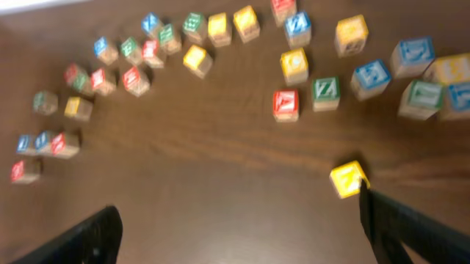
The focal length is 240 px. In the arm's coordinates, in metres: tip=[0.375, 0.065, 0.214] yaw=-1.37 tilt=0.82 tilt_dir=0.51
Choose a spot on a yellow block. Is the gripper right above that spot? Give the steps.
Yellow block: at (346, 175)
Going straight down, the gripper lands at: (288, 216)
Error right in the picture ~ 0.070 m
Error up in the picture ~ 0.043 m
Picture right, in the arm's axes = (cos(yaw), sin(yaw)) = (cos(-1.37), sin(-1.37)) = (0.199, -0.980)
Picture up, in the arm's axes = (-sin(yaw), cos(yaw)) = (0.980, 0.199)
Move = error right * picture right + error up * picture up = 0.070 * (0.199, -0.980) + 0.043 * (0.980, 0.199) = (0.056, -0.060) m
Target = tip + move = (0.375, 0.065) + (0.056, -0.060) = (0.431, 0.005) m
Distance to move = sqrt(0.056**2 + (-0.060)**2) = 0.082 m
Lined up (within 0.02 m)? 0.082 >= 0.02, so no
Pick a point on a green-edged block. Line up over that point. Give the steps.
Green-edged block: at (325, 92)
Going straight down, the gripper lands at: (288, 216)
Error right in the picture ~ 0.059 m
Error up in the picture ~ 0.143 m
Picture right, in the arm's axes = (cos(yaw), sin(yaw)) = (cos(-1.37), sin(-1.37)) = (0.199, -0.980)
Picture up, in the arm's axes = (-sin(yaw), cos(yaw)) = (0.980, 0.199)
Move = error right * picture right + error up * picture up = 0.059 * (0.199, -0.980) + 0.143 * (0.980, 0.199) = (0.152, -0.029) m
Target = tip + move = (0.375, 0.065) + (0.152, -0.029) = (0.527, 0.036) m
Distance to move = sqrt(0.152**2 + (-0.029)**2) = 0.155 m
Lined up already (within 0.02 m)? 0.155 >= 0.02, so no
